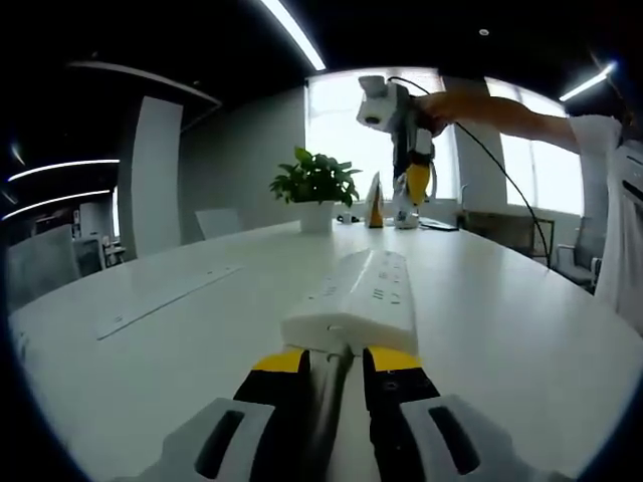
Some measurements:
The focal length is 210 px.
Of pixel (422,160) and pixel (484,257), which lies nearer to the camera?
Pixel (422,160), by the look of it.
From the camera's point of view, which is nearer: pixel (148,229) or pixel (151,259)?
I'd say pixel (151,259).
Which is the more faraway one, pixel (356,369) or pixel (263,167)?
Pixel (263,167) is the more distant one.
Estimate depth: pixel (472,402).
It's 0.076 metres away.
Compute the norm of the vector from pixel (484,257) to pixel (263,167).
It comes to 2.659 metres.
